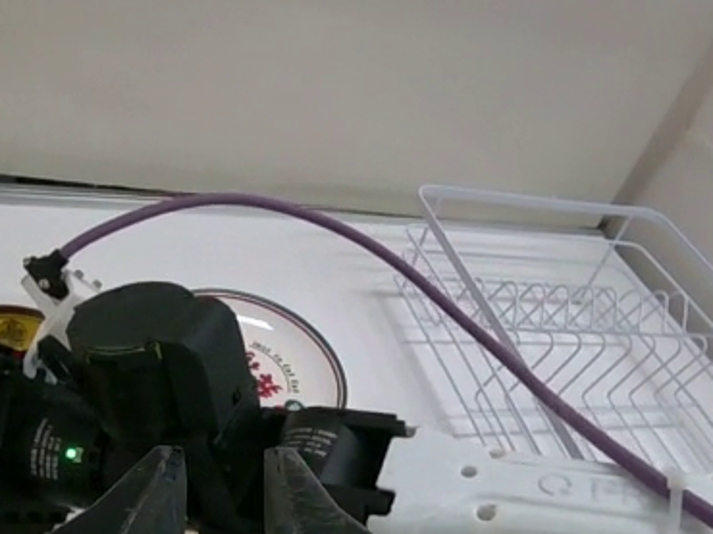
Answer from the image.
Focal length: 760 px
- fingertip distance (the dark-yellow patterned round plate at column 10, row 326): 44 cm.
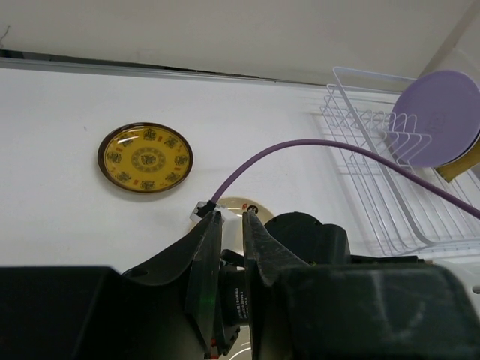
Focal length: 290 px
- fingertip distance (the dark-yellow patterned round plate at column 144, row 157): 36 cm.
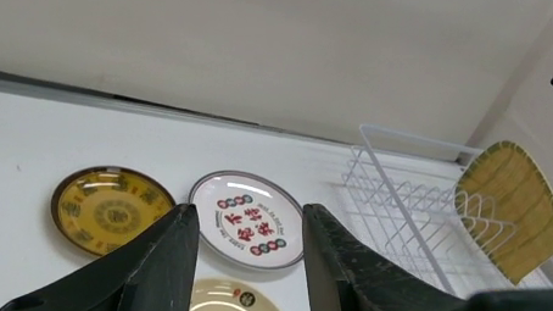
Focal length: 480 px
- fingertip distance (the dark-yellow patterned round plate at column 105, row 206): 45 cm.
